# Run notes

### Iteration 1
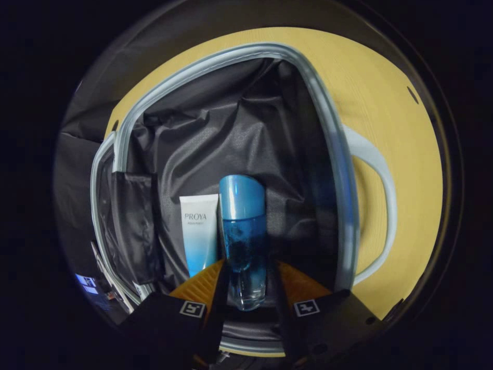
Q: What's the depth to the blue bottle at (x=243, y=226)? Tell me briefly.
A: Approximately 4.9 inches.
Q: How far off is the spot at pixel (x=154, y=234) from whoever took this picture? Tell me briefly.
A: Estimated at 8.0 inches.
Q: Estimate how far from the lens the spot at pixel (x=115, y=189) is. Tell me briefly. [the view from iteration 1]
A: About 7.1 inches.
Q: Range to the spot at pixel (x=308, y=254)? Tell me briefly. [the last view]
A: Around 5.2 inches.

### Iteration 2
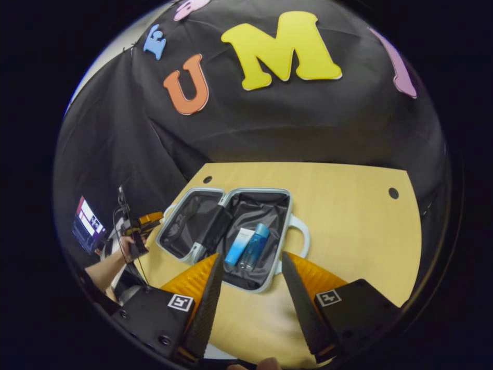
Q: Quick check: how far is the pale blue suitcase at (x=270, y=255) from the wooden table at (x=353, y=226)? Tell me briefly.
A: About 10.9 inches, straight-line.

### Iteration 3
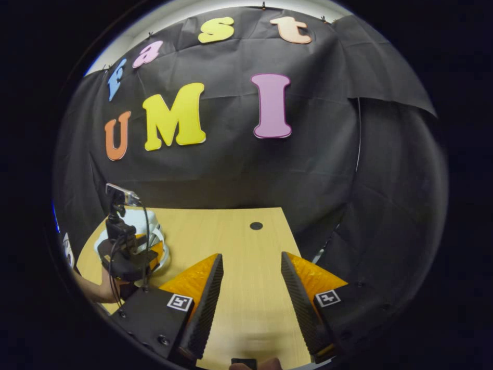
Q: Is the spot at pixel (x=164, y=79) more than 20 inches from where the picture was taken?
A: yep
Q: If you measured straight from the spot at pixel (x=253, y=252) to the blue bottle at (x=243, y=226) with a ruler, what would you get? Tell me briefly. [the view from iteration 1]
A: Straight line: 1.0 inches.
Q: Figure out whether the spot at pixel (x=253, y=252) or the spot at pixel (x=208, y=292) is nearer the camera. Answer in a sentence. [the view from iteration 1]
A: The spot at pixel (x=208, y=292) is the nearer one.
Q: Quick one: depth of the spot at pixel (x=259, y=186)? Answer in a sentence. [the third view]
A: It's roughly 34.5 inches from the lens.
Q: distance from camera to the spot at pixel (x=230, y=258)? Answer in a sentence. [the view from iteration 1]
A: It's roughly 4.8 inches from the lens.
